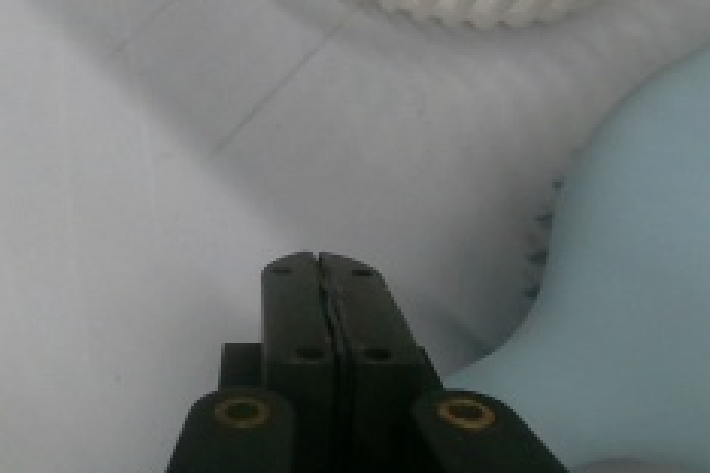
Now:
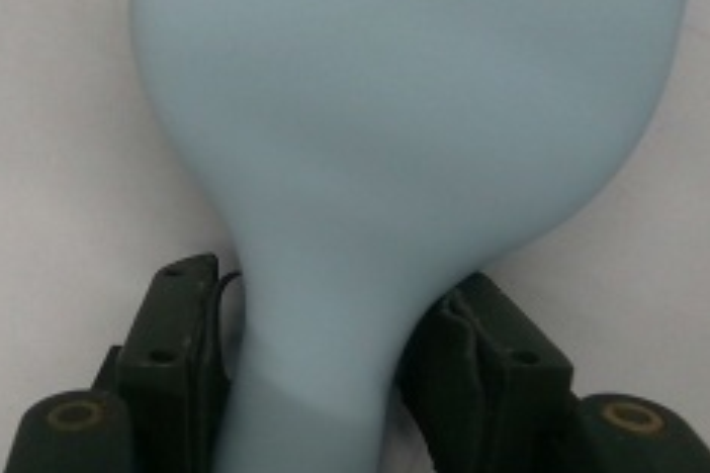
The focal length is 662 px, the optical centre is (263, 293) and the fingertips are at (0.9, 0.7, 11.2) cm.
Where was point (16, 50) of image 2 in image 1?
[369, 166]
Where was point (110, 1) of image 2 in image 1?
[462, 154]
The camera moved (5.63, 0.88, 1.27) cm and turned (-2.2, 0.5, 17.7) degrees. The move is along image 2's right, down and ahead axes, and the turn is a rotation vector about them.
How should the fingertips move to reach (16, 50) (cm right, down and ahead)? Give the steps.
Same point in image 1: (369, 166)
Lens distortion: small
Without the rotation = (369, 166) rotated by (2.2, -0.5, -17.7) degrees = (316, 114)
Parallax in x = 316 - 16 = 300 px
Pixels from centre = 316 - 263 = 53 px
Depth = (focal length * move right - pixels from centre * move ahead) / parallax = (662 * 5.63 - 53 * 1.27) / 300 = (3727.06 - 67.31) / 300 = 3659.75 / 300 = 12.2 cm
Right of the camera = (x - centre x) * depth / focal length = (16 - 263) * 12.2 / 662 = -4.6 cm
Down from the camera = (y - centre y) * depth / focal length = (50 - 293) * 12.2 / 662 = -4.5 cm
Offset = (right, down, depth) - fingertips = (-4.6, -4.5, 12.2) - (0.9, 0.7, 11.2) = (-5.5, -5.2, 1.0) cm
Between the fingers? no
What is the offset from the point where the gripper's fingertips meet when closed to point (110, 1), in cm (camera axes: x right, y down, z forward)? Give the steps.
Same point in image 1: (462, 154)
Lens distortion: small
Without the rotation = (462, 154) rotated by (2.2, -0.5, -17.7) degrees = (402, 74)
Parallax in x = 402 - 110 = 292 px
Pixels from centre = 402 - 263 = 139 px
Depth = (focal length * move right - pixels from centre * move ahead) / parallax = (662 * 5.63 - 139 * 1.27) / 292 = (3727.06 - 176.53) / 292 = 3550.53 / 292 = 12.2 cm
Right of the camera = (x - centre x) * depth / focal length = (110 - 263) * 12.2 / 662 = -2.8 cm
Down from the camera = (y - centre y) * depth / focal length = (1 - 293) * 12.2 / 662 = -5.4 cm
Offset = (right, down, depth) - fingertips = (-2.8, -5.4, 12.2) - (0.9, 0.7, 11.2) = (-3.7, -6.1, 1.0) cm
Between the fingers? no
